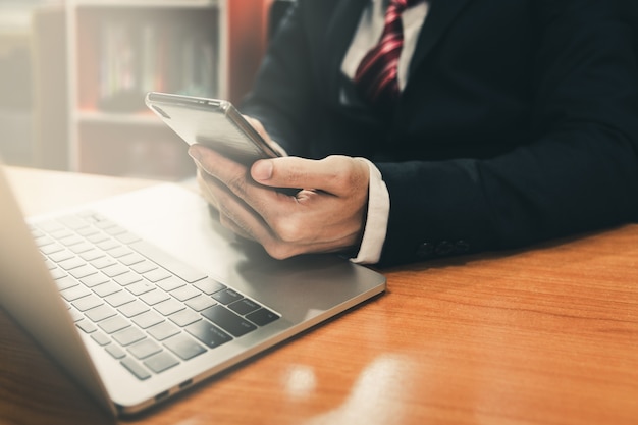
Q: For this image, determine the depth of the smartphone. Report lengths in centimetres. No need to be exact. Spell it out.
A: Seventy-one centimetres.
Q: Tell me how far into the scene pixel [373, 296] sits, measured from the camera. Report lengths in centimetres. No need to be exact. Spell it out.
A: Seventy-six centimetres.
Q: Depth estimate for the laptop keyboard, please. Report lengths in centimetres. No need to be exact. Spell it out.
A: Seventy-two centimetres.
